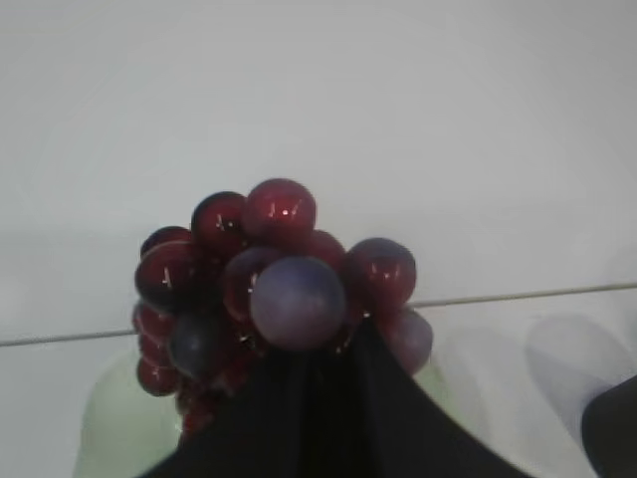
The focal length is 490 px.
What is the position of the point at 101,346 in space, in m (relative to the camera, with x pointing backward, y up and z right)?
(-0.330, -0.082, -0.145)

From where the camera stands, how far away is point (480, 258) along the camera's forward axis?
1.343ft

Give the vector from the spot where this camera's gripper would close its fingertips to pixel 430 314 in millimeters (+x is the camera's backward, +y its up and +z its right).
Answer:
(-254, -38, 83)

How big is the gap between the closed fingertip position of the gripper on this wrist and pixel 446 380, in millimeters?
255

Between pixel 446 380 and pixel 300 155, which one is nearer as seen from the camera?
pixel 446 380

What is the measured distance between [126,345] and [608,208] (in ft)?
1.409

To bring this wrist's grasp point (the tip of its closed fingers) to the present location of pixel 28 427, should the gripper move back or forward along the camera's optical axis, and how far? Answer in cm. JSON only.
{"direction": "forward", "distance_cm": 17.7}

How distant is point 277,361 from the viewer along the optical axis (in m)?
0.094

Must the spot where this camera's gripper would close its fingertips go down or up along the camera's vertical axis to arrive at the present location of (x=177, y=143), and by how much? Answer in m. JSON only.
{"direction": "up", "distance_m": 0.103}

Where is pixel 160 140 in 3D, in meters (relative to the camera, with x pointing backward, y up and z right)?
(-0.441, 0.074, -0.142)

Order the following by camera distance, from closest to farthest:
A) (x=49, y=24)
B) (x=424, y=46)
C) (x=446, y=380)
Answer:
(x=446, y=380) < (x=49, y=24) < (x=424, y=46)

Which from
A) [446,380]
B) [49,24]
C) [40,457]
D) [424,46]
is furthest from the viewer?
[424,46]

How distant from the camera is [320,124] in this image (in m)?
0.477

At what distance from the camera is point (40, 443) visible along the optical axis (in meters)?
0.293

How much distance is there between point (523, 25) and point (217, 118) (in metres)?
0.412

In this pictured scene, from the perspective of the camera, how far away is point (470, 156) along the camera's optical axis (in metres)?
0.476

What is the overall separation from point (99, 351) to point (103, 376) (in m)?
0.019

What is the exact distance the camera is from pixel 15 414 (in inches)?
11.83

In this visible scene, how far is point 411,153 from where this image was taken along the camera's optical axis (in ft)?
1.538

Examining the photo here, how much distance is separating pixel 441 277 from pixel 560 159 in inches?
7.90

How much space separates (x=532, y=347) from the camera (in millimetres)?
371

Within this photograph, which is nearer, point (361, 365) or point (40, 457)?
point (361, 365)

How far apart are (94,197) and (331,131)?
0.218m

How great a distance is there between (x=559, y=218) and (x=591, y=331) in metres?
0.107

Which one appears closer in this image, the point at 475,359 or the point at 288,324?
the point at 288,324

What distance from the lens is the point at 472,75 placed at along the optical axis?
21.64 inches

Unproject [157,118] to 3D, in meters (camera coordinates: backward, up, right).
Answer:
(-0.456, 0.097, -0.149)
